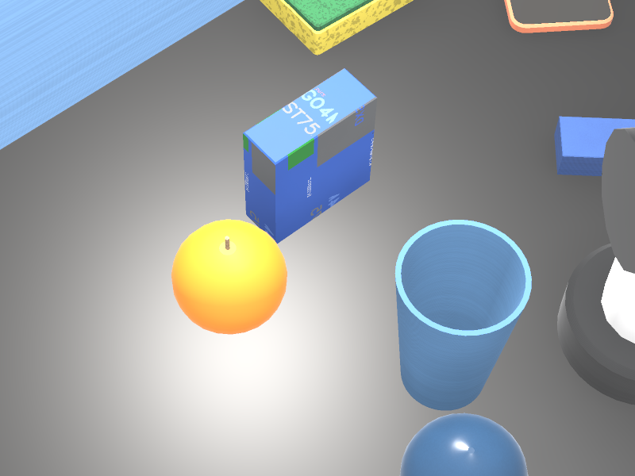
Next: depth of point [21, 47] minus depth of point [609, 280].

38.9 cm behind.

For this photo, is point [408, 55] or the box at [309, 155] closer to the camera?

Should be the box at [309, 155].

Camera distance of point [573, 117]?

Roughly 85.9 cm from the viewpoint.

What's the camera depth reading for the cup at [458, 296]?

Its depth is about 75.7 cm.

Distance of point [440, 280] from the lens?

Its depth is about 74.5 cm.

